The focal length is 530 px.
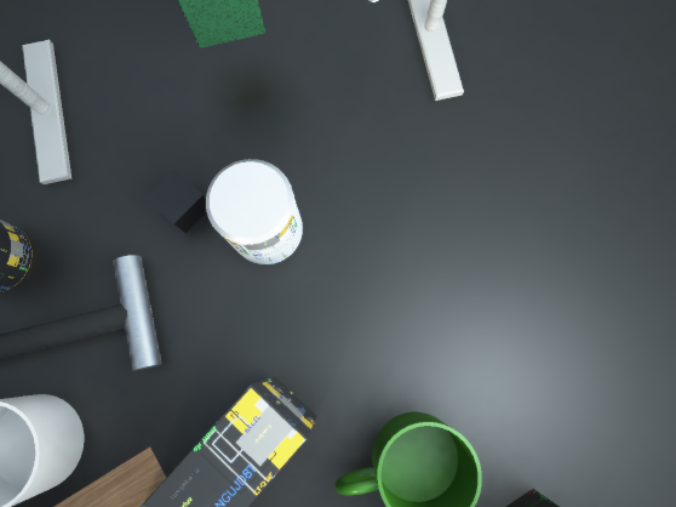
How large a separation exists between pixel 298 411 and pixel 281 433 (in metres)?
0.07

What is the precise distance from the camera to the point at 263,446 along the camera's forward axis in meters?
0.38

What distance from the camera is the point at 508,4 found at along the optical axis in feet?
1.97

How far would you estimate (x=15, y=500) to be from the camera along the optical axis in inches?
17.05

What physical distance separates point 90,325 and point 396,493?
333mm

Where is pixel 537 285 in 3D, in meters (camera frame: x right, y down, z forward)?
(0.201, 0.033, 0.541)

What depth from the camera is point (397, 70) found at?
0.59m

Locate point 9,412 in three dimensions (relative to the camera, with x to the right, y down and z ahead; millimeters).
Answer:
(-321, 156, 518)

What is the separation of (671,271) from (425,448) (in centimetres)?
30.6

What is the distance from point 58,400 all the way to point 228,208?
0.26 meters

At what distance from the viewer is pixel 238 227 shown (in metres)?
0.44

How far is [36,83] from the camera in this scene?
575 mm

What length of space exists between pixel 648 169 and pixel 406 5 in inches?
12.39

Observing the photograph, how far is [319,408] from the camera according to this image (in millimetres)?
520

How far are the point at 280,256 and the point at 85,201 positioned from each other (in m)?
0.22

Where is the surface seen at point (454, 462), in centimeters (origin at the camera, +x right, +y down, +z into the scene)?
(11.1, 19.9, 50.6)

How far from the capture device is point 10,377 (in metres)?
0.53

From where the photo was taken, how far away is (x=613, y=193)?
55.8 centimetres
